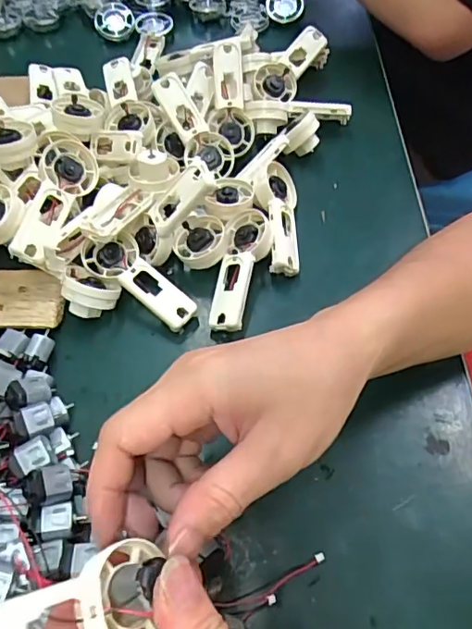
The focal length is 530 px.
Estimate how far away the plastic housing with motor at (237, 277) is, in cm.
38.6
